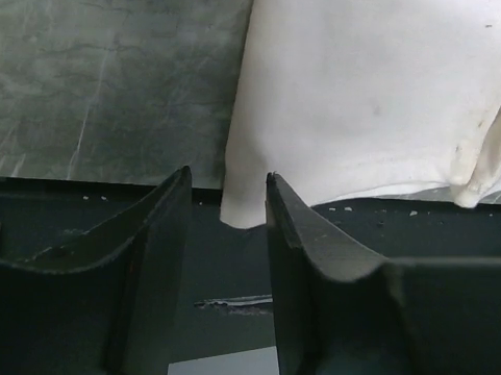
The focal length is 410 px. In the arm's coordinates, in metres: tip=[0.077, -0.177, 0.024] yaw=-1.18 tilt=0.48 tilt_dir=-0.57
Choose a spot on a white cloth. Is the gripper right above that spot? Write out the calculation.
White cloth: at (404, 71)
Going straight down, the gripper lands at: (211, 150)
Offset right in the image ≈ 0.083 m
Offset up in the image ≈ 0.024 m
Image right, in the arm's axes = (cos(yaw), sin(yaw)) = (cos(-1.18), sin(-1.18)) = (0.381, -0.925)
Image up, in the arm's axes = (-sin(yaw), cos(yaw)) = (0.925, 0.381)
Move = offset right × image right + offset up × image up = 0.083 × (0.381, -0.925) + 0.024 × (0.925, 0.381) = (0.054, -0.068) m
Target = tip + move = (0.077, -0.177) + (0.054, -0.068) = (0.131, -0.245) m
Length of the move = √(0.054² + (-0.068)²) = 0.087 m
Lined up (within 0.02 m)? 0.087 ≥ 0.02, so no
